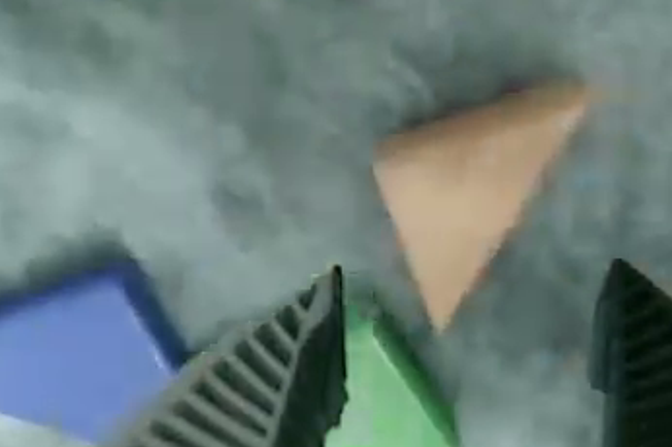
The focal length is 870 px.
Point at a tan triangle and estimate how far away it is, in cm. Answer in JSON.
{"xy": [465, 177], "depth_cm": 13.1}
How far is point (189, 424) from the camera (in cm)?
9.5
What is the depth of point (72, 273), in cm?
14.5
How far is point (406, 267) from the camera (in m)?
0.15
